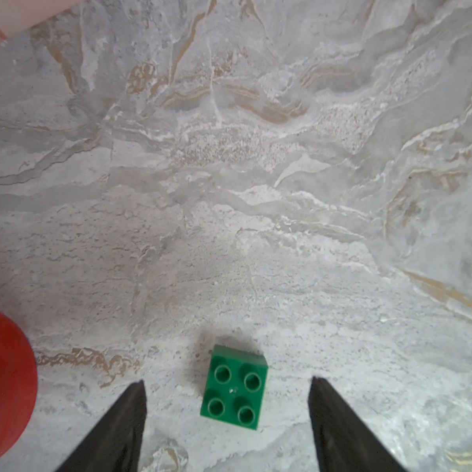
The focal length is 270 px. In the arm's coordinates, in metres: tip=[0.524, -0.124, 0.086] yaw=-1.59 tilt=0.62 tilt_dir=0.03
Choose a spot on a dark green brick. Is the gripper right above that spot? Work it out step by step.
Dark green brick: pixel (236, 382)
Spot straight below the gripper: (231, 354)
Error right in the image ≈ 0.003 m
Error up in the image ≈ -0.013 m
Image right, in the arm's axes = (cos(yaw), sin(yaw)) = (cos(-1.59), sin(-1.59)) = (-0.019, -1.000)
Image up, in the arm's axes = (-sin(yaw), cos(yaw)) = (1.000, -0.019)
Move = error right * image right + error up * image up = 0.003 * (-0.019, -1.000) + (-0.013) * (1.000, -0.019) = (-0.013, -0.003) m
New position = tip + move = (0.524, -0.124) + (-0.013, -0.003) = (0.511, -0.127) m
Length of the move = sqrt((-0.013)^2 + (-0.003)^2) = 0.013 m
Lined up (within 0.02 m)? 0.013 < 0.02, so yes
